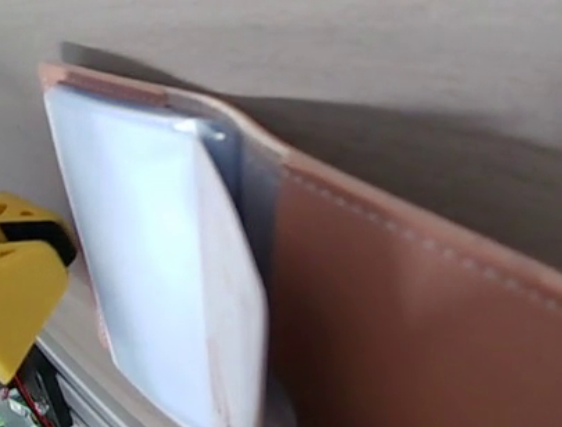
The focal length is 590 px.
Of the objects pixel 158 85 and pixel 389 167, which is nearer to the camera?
pixel 389 167

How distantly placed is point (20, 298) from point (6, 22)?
0.325 ft

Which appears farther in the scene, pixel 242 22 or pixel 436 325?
pixel 242 22

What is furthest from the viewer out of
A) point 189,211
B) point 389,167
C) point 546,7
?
point 189,211

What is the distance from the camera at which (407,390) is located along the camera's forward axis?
8.4cm

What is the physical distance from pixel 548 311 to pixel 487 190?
19 mm

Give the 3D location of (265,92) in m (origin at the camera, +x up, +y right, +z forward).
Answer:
(0.021, -0.003, 0.100)

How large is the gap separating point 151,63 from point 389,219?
0.228ft

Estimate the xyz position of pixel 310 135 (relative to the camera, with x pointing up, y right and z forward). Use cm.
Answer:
(1.3, 0.5, 9.6)

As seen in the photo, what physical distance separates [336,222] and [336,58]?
0.025m

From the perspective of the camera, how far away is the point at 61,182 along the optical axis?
189 millimetres

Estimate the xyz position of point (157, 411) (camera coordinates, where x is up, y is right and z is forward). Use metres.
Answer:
(-0.074, -0.046, 0.206)

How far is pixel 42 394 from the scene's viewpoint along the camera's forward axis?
1.054ft

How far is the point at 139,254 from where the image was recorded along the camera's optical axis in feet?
0.459

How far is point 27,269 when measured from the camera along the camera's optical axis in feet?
0.510

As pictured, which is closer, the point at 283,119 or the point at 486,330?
the point at 486,330

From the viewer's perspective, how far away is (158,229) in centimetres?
12.9

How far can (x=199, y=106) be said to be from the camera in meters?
0.112

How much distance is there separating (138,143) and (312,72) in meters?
0.046

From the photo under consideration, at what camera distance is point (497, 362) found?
0.234 ft

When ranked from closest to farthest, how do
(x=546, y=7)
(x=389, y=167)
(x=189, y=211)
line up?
(x=546, y=7), (x=389, y=167), (x=189, y=211)

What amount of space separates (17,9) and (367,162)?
0.143 meters

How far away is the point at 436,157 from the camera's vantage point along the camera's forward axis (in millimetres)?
80
